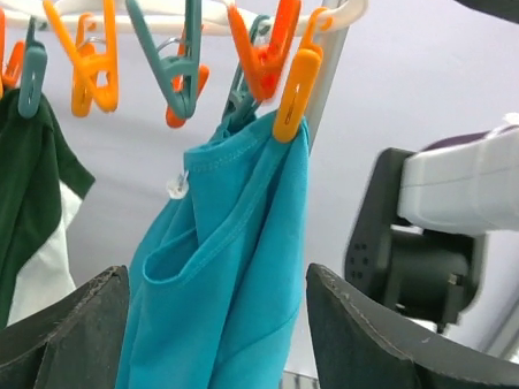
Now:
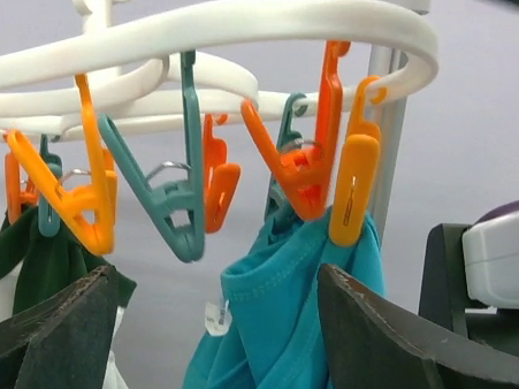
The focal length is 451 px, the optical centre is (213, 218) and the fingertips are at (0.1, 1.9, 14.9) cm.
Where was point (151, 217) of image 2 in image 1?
[158, 80]
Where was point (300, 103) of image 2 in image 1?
[265, 23]
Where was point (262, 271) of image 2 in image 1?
[219, 149]
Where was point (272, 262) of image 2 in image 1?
[227, 143]
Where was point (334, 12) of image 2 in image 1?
out of view
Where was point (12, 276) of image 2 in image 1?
out of view
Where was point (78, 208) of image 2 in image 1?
[96, 69]
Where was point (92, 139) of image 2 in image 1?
[110, 14]
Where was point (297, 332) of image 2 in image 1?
[238, 205]
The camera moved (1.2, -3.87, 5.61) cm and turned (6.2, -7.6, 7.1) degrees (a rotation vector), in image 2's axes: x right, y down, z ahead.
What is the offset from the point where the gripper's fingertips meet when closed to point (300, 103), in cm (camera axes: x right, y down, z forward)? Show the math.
Match in image 1: (265, 23)
Lens distortion: small
Without the rotation = (265, 23) rotated by (-6.2, 7.6, -7.1) degrees = (302, 67)
Shift in y = 67 - 103 = -36 px
Pixels from centre = 67 - 218 = -151 px
Depth = (focal length * move down - pixels from centre * move ahead) / shift = (451 * (-3.87) - (-151) * 5.61) / (-36) = (-1745.37 - (-847.11)) / (-36) = -898.26 / (-36) = 25.0 cm
Right of the camera = (x - centre x) * depth / focal length = (300 - 213) * 25.0 / 451 = 4.8 cm
Down from the camera = (y - centre y) * depth / focal length = (103 - 218) * 25.0 / 451 = -6.4 cm
From the fingertips = (right, down, depth) - fingertips = (4.8, -6.4, 25.0) - (0.1, 1.9, 14.9) = (4.7, -8.3, 10.1) cm
Is that point where the fingertips would close? no
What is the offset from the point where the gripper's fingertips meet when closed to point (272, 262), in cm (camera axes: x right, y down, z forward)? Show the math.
Match in image 1: (227, 143)
Lens distortion: small
Without the rotation = (227, 143) rotated by (-6.2, 7.6, -7.1) degrees = (280, 187)
Shift in y = 187 - 262 = -75 px
Pixels from centre = 187 - 218 = -31 px
Depth = (focal length * move down - pixels from centre * move ahead) / shift = (451 * (-3.87) - (-31) * 5.61) / (-75) = (-1745.37 - (-173.91)) / (-75) = -1571.46 / (-75) = 21.0 cm
Right of the camera = (x - centre x) * depth / focal length = (272 - 213) * 21.0 / 451 = 2.7 cm
Down from the camera = (y - centre y) * depth / focal length = (262 - 218) * 21.0 / 451 = 2.0 cm
From the fingertips = (right, down, depth) - fingertips = (2.7, 2.0, 21.0) - (0.1, 1.9, 14.9) = (2.6, 0.1, 6.1) cm
Is that point where the fingertips would close? no
